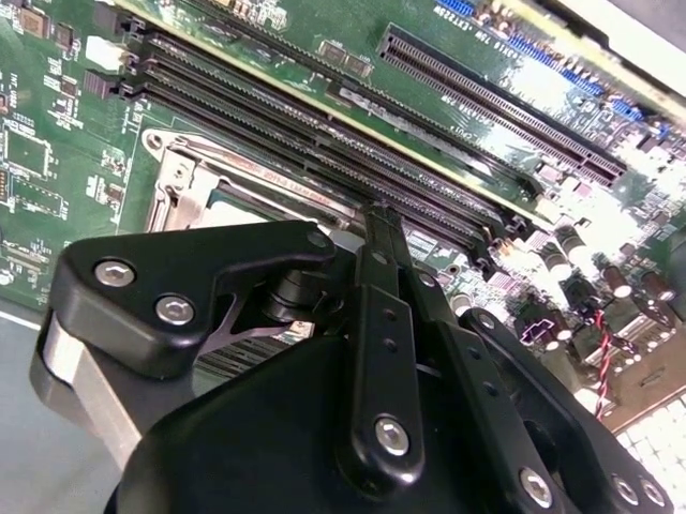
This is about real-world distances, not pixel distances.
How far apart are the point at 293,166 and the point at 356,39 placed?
0.154 ft

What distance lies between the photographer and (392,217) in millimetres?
153

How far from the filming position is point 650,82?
0.220 ft

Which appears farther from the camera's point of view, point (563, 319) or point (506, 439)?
point (563, 319)

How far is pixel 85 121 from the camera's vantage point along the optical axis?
0.153m

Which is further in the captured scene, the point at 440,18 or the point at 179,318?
the point at 440,18

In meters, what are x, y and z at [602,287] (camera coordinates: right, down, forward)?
(0.108, 0.014, 0.174)

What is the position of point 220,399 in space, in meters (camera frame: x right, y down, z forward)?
(-0.019, 0.023, 0.065)

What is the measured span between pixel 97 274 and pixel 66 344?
14mm

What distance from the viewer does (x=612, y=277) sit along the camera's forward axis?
6.53 inches

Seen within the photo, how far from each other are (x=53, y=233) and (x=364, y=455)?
0.182 m

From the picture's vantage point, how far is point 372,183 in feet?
0.513

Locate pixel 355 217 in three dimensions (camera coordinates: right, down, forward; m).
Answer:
(0.005, -0.014, 0.162)

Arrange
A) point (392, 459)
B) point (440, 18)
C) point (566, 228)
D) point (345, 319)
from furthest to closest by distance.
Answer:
point (566, 228) → point (440, 18) → point (345, 319) → point (392, 459)

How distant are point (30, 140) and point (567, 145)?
19.1 cm

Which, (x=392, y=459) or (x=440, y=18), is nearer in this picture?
(x=392, y=459)

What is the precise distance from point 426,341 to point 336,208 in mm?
74

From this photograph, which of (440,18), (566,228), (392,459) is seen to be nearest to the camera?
(392,459)

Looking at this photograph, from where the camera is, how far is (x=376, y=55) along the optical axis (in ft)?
0.433

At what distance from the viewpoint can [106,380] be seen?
6.8cm

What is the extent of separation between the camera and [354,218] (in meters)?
0.162

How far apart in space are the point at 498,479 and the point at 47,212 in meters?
0.193

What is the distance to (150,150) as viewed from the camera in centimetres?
15.6
